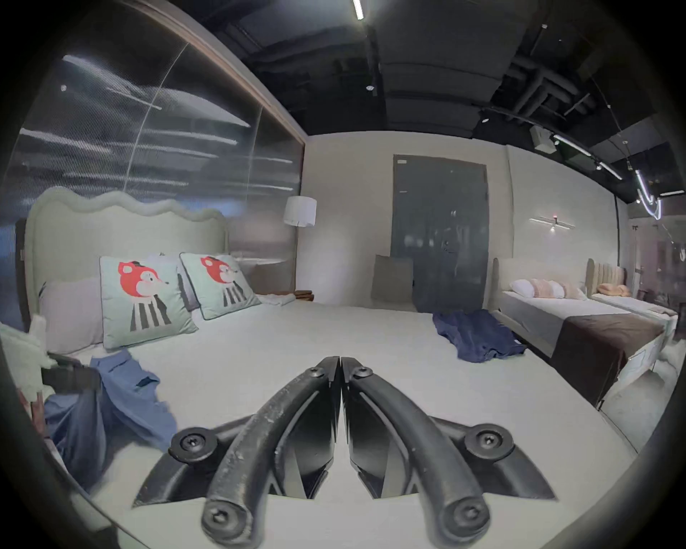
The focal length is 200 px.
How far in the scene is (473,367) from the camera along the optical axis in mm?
534

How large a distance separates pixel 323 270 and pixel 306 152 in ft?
6.373

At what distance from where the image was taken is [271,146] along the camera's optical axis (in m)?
2.074

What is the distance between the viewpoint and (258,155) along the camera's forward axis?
1.874 meters

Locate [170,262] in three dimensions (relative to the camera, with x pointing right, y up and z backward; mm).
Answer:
(-853, 59, -775)

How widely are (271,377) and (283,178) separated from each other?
8.474 ft

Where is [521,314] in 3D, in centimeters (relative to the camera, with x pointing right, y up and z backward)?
(196.0, -43.3, -165.1)

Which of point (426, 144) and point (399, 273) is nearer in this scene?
point (399, 273)

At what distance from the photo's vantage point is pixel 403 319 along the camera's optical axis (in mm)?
1060

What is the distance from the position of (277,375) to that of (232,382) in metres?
0.125

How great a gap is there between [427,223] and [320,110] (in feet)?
8.745

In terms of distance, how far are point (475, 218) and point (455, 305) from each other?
129.1 centimetres

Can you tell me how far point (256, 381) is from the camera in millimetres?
460

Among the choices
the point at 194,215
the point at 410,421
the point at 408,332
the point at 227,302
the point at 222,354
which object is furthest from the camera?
the point at 194,215

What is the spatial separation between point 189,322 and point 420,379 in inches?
34.66

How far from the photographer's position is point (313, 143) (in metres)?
2.870

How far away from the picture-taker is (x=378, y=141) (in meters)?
2.635

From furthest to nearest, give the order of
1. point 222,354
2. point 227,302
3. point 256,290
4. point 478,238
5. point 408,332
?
point 478,238
point 256,290
point 227,302
point 408,332
point 222,354

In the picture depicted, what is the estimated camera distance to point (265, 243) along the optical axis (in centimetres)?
222.1

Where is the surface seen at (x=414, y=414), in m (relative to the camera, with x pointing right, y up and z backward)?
(0.026, -0.050, -0.059)

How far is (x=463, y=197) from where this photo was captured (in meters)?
2.447

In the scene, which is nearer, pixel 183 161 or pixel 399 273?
pixel 183 161
